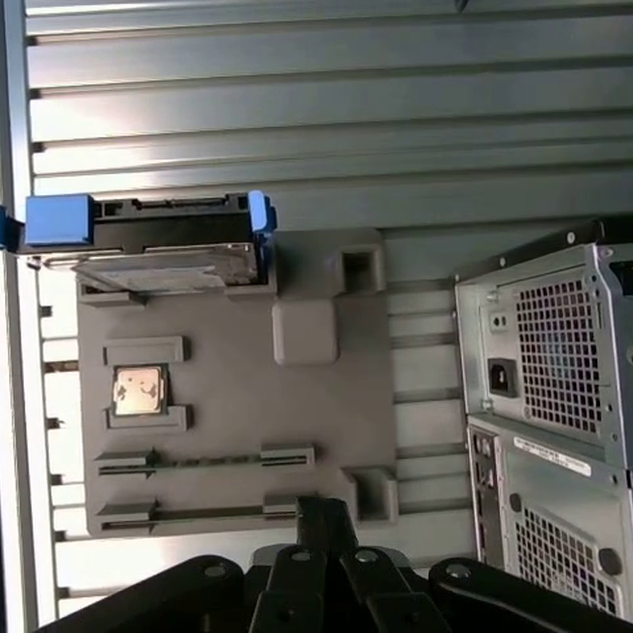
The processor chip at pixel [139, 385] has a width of 1.4 in.
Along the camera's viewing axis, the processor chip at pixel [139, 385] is 14.0 in out.
